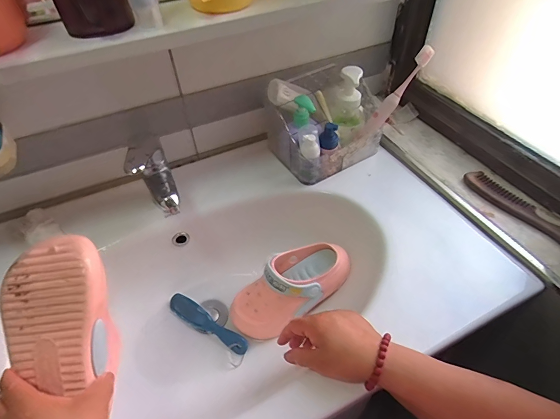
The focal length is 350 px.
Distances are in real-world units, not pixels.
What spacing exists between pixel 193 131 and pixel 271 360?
41.1cm

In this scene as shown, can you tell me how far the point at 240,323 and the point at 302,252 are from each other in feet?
0.513

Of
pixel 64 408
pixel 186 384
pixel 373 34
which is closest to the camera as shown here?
pixel 64 408

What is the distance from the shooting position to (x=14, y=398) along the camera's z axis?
311 mm

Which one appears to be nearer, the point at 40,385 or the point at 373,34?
the point at 40,385

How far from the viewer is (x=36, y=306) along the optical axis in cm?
34.3

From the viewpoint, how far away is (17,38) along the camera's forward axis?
1.192ft

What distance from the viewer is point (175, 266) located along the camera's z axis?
0.651m

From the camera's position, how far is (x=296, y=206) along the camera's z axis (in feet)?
2.075

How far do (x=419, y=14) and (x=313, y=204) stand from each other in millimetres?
410

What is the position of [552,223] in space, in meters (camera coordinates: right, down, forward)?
(0.407, 0.020, 0.518)

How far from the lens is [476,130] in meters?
0.616

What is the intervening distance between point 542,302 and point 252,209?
460 mm

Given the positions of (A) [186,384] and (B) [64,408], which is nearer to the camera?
(B) [64,408]

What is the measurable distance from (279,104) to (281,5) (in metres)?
0.190

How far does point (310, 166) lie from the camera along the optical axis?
0.597 meters

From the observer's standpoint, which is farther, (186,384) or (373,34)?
(373,34)

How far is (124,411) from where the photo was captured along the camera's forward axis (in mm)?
476

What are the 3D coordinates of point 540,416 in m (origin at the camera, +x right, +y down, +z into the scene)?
(0.237, 0.188, 0.316)

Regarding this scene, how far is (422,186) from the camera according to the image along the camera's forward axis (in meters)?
0.609

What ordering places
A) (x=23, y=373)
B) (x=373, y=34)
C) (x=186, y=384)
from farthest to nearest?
(x=373, y=34) → (x=186, y=384) → (x=23, y=373)

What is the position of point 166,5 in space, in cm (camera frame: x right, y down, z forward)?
(-12.5, -22.6, 38.4)

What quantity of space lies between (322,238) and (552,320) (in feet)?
1.118
